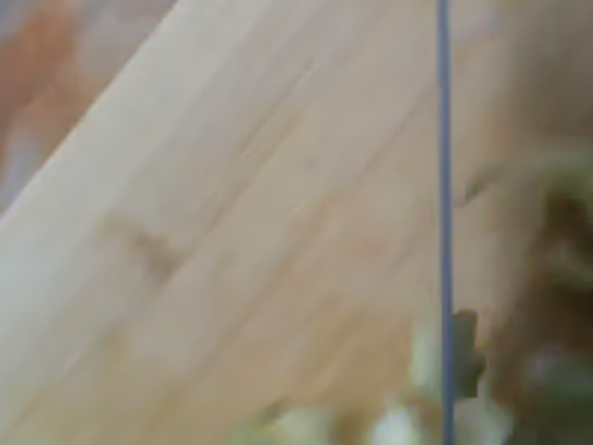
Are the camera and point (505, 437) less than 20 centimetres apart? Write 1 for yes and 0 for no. 0
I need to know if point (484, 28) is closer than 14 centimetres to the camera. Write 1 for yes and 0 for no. 0
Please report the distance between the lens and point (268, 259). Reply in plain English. About 30.1 centimetres from the camera.
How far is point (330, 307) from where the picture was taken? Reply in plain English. 30.0 centimetres or so.
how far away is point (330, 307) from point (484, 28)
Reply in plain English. They're about 7.0 centimetres apart.
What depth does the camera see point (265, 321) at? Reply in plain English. About 30.2 centimetres.
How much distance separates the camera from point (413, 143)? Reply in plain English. It's 29.4 centimetres away.
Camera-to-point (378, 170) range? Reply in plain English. About 29.6 centimetres.
